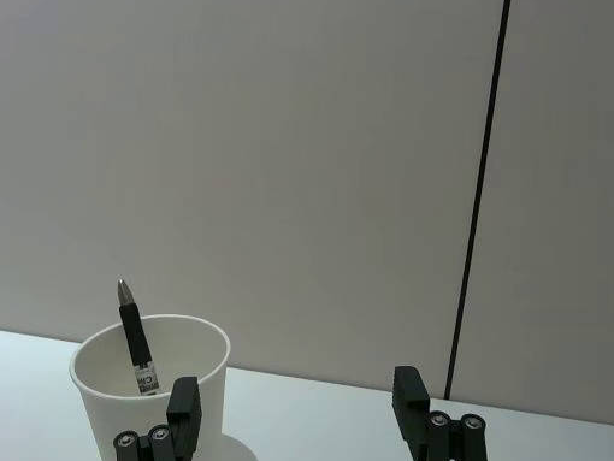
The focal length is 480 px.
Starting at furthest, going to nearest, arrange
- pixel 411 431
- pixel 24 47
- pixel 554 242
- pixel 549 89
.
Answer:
1. pixel 24 47
2. pixel 554 242
3. pixel 549 89
4. pixel 411 431

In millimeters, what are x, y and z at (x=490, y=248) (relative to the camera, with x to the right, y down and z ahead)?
(138, 14, 364)

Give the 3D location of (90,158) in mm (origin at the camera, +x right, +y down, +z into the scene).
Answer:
(-189, -63, 406)

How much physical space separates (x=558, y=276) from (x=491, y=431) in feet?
0.424

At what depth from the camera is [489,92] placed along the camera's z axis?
1.082ft

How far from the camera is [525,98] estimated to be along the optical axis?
1.071 feet

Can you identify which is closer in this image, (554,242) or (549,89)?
(549,89)

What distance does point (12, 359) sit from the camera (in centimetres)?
44.5

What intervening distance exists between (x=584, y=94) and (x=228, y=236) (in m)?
0.280

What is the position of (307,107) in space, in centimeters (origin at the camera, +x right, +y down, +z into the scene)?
(0.0, -9.1, 35.6)

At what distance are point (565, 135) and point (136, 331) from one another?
31.1 centimetres

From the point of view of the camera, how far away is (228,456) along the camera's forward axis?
0.341m

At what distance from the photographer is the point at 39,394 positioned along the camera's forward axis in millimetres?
399

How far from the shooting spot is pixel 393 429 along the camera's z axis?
373 mm

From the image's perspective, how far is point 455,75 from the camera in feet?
1.083

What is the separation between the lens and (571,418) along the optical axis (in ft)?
1.296

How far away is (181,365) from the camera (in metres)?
0.308

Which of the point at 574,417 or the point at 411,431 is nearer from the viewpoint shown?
the point at 411,431

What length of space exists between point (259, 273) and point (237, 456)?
0.147 meters

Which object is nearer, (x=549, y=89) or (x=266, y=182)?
(x=549, y=89)

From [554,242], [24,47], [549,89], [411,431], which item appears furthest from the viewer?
[24,47]

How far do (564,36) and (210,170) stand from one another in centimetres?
26.5

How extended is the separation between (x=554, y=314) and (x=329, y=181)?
20.2 cm
